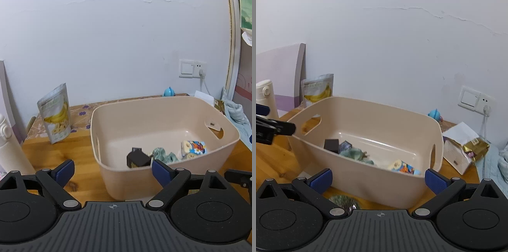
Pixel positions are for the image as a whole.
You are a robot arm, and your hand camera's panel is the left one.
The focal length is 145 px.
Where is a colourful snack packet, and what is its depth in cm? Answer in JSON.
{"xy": [193, 147], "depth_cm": 32.8}
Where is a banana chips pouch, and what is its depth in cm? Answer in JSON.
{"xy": [56, 114], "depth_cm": 39.7}
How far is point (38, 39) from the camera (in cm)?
44.0
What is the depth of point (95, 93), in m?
0.613
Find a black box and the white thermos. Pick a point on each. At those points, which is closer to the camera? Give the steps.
Black box: pixel (136, 160), depth ≈ 27.3 cm
White thermos: pixel (3, 143), depth ≈ 21.2 cm
Compare the depths: 21.2 < 27.3
Closer: white thermos
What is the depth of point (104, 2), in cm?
40.4
